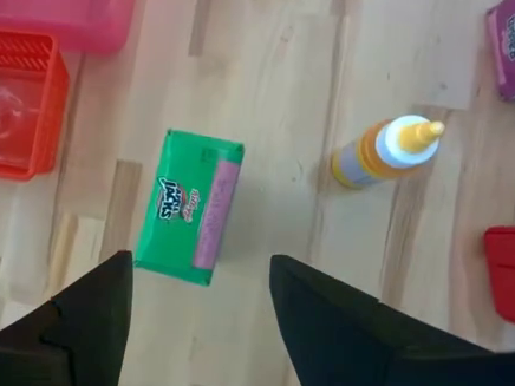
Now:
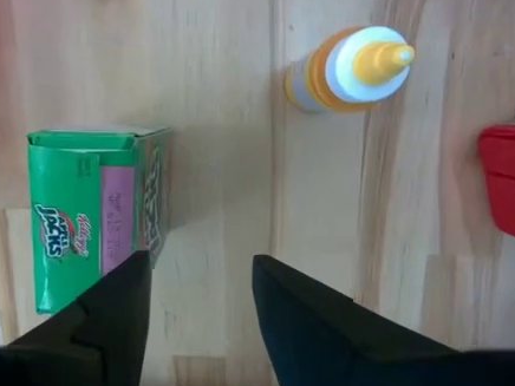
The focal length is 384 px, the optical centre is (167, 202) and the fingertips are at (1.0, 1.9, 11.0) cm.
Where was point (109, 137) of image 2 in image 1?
[225, 142]
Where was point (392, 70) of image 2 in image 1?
[429, 138]
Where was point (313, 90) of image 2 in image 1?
[363, 157]
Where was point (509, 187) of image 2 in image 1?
[508, 275]
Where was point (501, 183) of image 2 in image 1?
[501, 272]
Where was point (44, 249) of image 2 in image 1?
[157, 211]
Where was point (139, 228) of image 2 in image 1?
[230, 212]
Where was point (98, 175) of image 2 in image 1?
[215, 163]
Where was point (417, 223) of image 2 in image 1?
[429, 297]
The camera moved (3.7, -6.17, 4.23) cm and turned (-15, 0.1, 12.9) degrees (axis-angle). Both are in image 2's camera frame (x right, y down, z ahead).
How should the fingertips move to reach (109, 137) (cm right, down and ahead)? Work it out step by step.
In image 1: (225, 142)
Lens distortion: small
Without the rotation = (225, 142) rotated by (15, -0.1, -12.9) degrees = (201, 20)
Parallax in y = 20 - 137 = -117 px
Pixels from centre = 20 - 202 = -182 px
Depth = (focal length * move down - pixels from centre * move ahead) / parallax = (384 * (-6.17) - (-182) * 4.23) / (-117) = (-2369.28 - (-769.86)) / (-117) = -1599.42 / (-117) = 13.7 cm
Right of the camera = (x - centre x) * depth / focal length = (109 - 167) * 13.7 / 384 = -2.1 cm
Down from the camera = (y - centre y) * depth / focal length = (137 - 202) * 13.7 / 384 = -2.3 cm
From the fingertips = (right, down, depth) - fingertips = (-2.1, -2.3, 13.7) - (1.0, 1.9, 11.0) = (-3.1, -4.2, 2.7) cm
Would closing now pinch that exact spot? no
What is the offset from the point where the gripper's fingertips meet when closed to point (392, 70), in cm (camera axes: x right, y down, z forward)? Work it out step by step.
In image 1: (429, 138)
Lens distortion: small
Without the rotation = (429, 138) rotated by (15, -0.1, -12.9) degrees = (421, -37)
Parallax in y = -37 - 70 = -107 px
Pixels from centre = -37 - 202 = -239 px
Depth = (focal length * move down - pixels from centre * move ahead) / parallax = (384 * (-6.17) - (-239) * 4.23) / (-107) = (-2369.28 - (-1010.97)) / (-107) = -1358.31 / (-107) = 12.7 cm
Right of the camera = (x - centre x) * depth / focal length = (392 - 167) * 12.7 / 384 = 7.4 cm
Down from the camera = (y - centre y) * depth / focal length = (70 - 202) * 12.7 / 384 = -4.4 cm
From the fingertips = (right, down, depth) - fingertips = (7.4, -4.4, 12.7) - (1.0, 1.9, 11.0) = (6.4, -6.3, 1.7) cm
Would closing now pinch that exact spot? no
